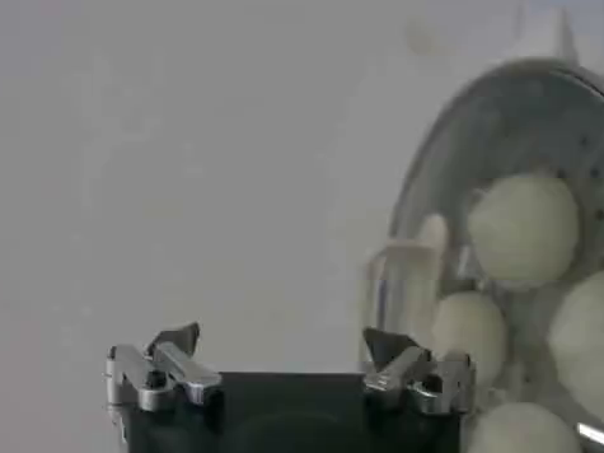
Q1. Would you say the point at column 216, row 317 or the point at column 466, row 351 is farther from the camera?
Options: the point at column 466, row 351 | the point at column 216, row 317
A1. the point at column 216, row 317

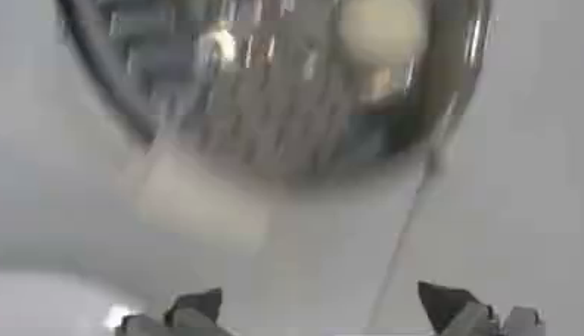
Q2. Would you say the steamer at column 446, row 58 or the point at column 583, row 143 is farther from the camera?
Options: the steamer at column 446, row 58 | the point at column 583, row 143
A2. the point at column 583, row 143

